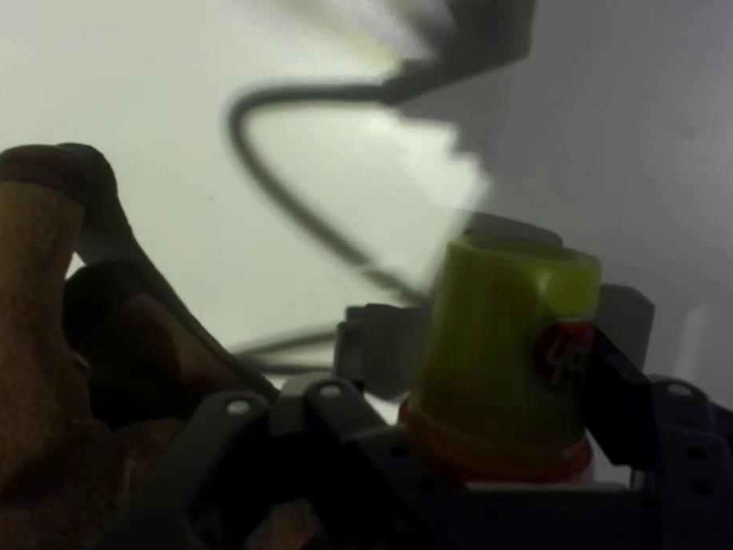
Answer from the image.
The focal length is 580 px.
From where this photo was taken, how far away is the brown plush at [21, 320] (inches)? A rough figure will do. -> It's about 6 in away.
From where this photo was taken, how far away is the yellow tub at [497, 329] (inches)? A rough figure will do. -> It's about 5 in away.
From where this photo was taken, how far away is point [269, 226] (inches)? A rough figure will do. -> It's about 7 in away.
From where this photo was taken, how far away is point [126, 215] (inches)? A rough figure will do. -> It's about 8 in away.
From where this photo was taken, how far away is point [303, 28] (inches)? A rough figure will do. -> It's about 6 in away.
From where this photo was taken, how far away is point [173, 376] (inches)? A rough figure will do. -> It's about 7 in away.
